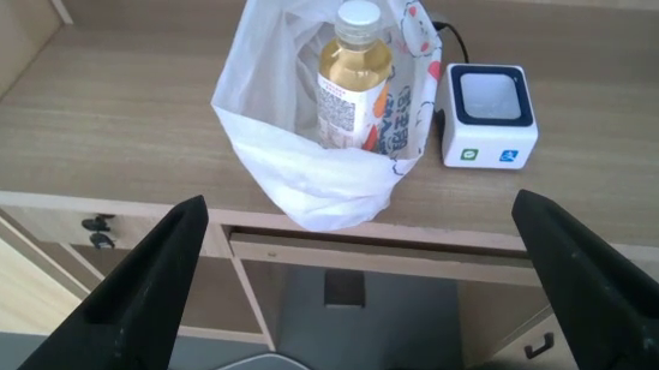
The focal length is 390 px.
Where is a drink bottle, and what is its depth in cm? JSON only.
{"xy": [351, 72], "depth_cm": 34.8}
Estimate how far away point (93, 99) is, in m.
0.530
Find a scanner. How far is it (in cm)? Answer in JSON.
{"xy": [489, 114], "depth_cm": 43.9}
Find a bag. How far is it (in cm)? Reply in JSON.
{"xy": [311, 168], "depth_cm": 36.9}
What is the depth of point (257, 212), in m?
0.430
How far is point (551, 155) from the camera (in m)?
0.487
